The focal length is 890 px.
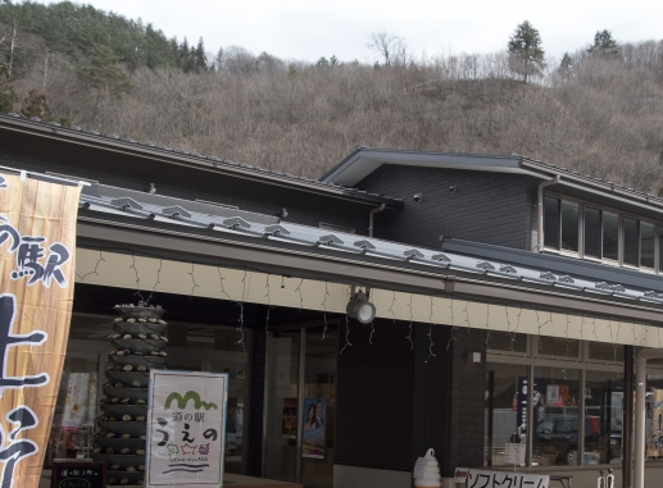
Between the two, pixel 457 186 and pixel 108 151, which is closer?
pixel 108 151

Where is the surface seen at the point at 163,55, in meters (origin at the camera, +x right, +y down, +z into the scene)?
(-13.02, -14.61, 69.18)

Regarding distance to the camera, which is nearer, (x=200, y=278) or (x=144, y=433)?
(x=200, y=278)

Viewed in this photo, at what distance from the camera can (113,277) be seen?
715cm

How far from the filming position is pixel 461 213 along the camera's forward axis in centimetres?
1803

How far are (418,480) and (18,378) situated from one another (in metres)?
8.35

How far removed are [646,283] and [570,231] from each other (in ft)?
6.37

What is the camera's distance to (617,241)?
18.3m

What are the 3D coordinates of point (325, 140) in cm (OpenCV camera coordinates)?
(-46, -750, 6444)

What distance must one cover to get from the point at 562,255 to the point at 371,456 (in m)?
5.73

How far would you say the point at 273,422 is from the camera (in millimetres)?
16140

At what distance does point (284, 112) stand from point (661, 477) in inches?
2076

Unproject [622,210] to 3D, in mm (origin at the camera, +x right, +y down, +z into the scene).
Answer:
(6026, -690, 18489)

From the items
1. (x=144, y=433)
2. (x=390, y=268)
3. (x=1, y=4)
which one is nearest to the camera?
(x=390, y=268)

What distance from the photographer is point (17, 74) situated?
49.0 meters

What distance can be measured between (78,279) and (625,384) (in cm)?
716

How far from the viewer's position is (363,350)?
14664mm

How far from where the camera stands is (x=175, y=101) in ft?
195

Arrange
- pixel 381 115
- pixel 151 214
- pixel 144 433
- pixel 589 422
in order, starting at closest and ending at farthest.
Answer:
pixel 151 214 < pixel 144 433 < pixel 589 422 < pixel 381 115

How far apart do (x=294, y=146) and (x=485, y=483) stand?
50560 mm

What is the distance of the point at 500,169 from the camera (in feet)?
55.3

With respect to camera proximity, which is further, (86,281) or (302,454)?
(302,454)

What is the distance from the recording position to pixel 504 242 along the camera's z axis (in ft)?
55.9
